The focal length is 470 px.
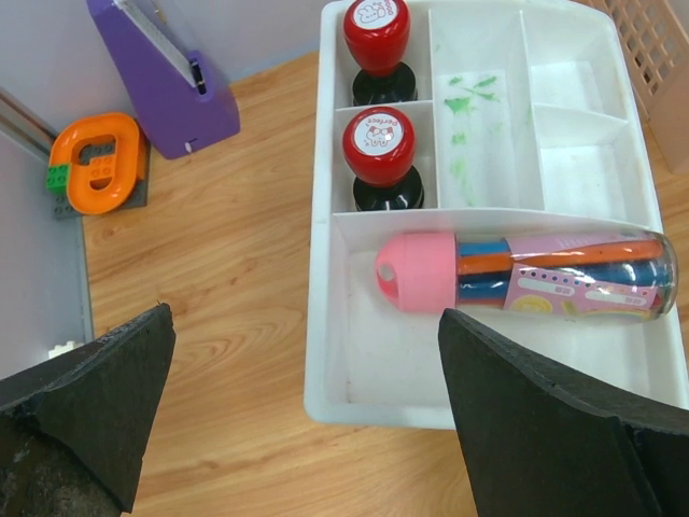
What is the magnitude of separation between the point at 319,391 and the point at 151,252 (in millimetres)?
402

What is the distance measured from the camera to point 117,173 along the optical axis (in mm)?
548

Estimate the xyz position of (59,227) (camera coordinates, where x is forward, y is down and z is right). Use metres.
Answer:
(0.570, -0.039, -0.367)

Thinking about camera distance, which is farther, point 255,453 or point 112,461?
point 255,453

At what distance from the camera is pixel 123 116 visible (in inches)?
22.67

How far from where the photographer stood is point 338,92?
0.266 m

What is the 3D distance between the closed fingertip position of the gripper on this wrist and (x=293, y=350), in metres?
0.339

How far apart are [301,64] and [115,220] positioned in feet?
1.011

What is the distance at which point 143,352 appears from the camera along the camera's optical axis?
0.117 meters

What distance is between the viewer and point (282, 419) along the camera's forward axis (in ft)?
1.497

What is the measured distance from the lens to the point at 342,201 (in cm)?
25.8

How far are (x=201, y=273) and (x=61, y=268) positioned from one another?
0.635ft

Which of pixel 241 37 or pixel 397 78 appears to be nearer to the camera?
pixel 397 78

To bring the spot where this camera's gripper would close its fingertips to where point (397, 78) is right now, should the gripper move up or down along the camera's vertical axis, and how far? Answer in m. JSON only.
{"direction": "up", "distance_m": 0.125}

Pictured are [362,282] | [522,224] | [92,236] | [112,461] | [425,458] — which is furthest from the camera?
[92,236]

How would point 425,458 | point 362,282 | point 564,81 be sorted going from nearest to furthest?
point 362,282, point 564,81, point 425,458

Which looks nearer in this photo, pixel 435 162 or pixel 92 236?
pixel 435 162

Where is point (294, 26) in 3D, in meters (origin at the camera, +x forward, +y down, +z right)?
(0.568, -0.285, -0.062)

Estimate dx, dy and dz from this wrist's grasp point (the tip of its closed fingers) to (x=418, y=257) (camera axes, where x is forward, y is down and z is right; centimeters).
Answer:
(8.5, -1.9, 4.9)

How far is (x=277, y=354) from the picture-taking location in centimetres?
47.8

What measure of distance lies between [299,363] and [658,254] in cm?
33.4

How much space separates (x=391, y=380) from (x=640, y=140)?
0.609 feet

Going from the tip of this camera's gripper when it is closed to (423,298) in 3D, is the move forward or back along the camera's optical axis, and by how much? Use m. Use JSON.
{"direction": "forward", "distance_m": 0.088}

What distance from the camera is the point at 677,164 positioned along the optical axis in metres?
0.469

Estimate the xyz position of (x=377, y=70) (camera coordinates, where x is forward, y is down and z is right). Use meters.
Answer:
(0.269, -0.108, 0.018)

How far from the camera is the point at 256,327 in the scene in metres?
0.490

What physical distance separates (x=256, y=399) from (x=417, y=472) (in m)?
0.168
